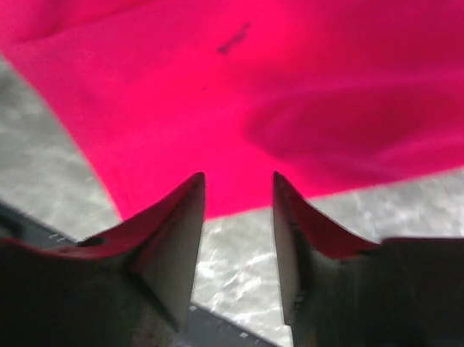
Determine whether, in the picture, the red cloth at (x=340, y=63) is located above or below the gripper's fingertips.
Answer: The red cloth at (x=340, y=63) appears above the gripper's fingertips in the picture.
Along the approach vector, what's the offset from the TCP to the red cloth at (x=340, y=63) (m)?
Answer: The red cloth at (x=340, y=63): 0.034 m.
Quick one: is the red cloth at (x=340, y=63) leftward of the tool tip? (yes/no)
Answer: No.
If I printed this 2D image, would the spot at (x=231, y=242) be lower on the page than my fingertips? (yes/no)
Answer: Yes.
